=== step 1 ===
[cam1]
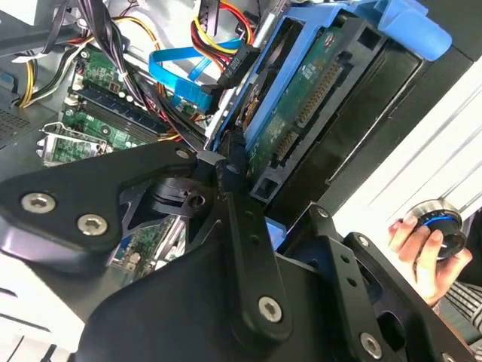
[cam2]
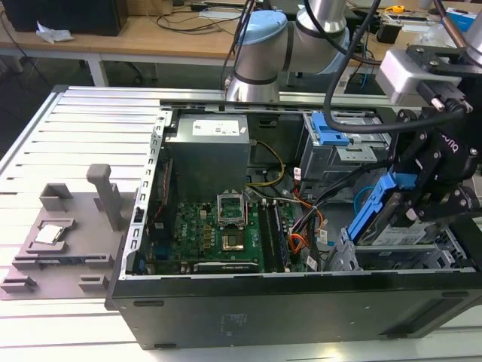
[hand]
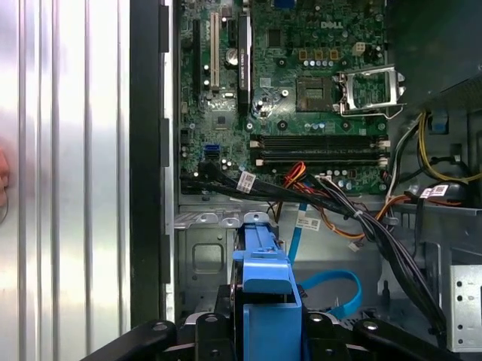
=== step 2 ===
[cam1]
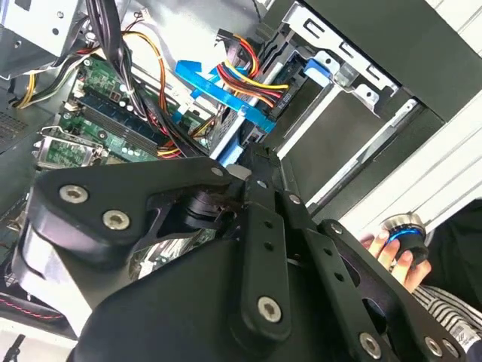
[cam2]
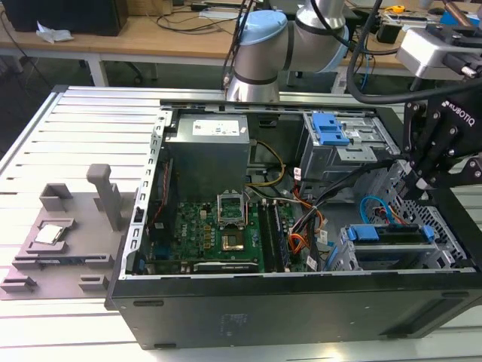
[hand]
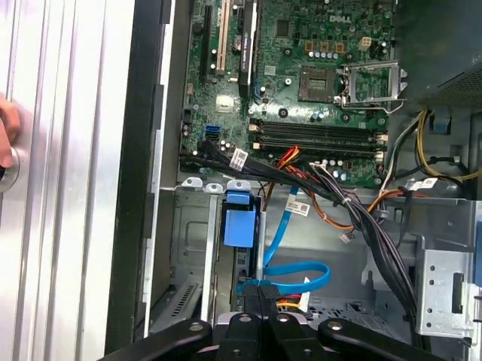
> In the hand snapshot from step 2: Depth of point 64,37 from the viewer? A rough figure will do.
Approximately 384 millimeters.
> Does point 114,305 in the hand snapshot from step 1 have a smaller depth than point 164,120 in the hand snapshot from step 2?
No.
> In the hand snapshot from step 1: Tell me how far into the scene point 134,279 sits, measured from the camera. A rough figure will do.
Approximately 187 millimeters.
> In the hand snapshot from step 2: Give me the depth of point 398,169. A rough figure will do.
Approximately 364 millimeters.
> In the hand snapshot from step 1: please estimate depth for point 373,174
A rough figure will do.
Approximately 353 millimeters.
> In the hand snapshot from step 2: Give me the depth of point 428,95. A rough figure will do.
Approximately 300 millimeters.
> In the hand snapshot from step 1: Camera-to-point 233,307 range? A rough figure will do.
Approximately 121 millimeters.
